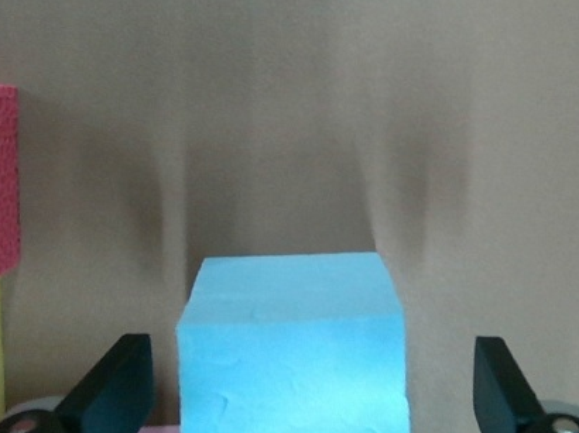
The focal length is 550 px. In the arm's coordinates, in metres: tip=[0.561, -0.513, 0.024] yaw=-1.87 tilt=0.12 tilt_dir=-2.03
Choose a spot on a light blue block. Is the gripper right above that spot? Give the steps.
Light blue block: pixel (294, 374)
Spot straight below the gripper: (313, 367)
Error right in the picture ≈ -0.005 m
Error up in the picture ≈ 0.017 m
Picture right, in the arm's axes = (cos(yaw), sin(yaw)) = (cos(-1.87), sin(-1.87)) = (-0.295, -0.956)
Picture up, in the arm's axes = (-sin(yaw), cos(yaw)) = (0.956, -0.295)
Move = error right × picture right + error up × picture up = -0.005 × (-0.295, -0.956) + 0.017 × (0.956, -0.295) = (0.018, 0.000) m
Goal = tip + move = (0.561, -0.513) + (0.018, 0.000) = (0.579, -0.513) m
Distance to move = √(0.018² + 0.000²) = 0.018 m
Lined up (within 0.02 m)? 0.018 < 0.02, so yes
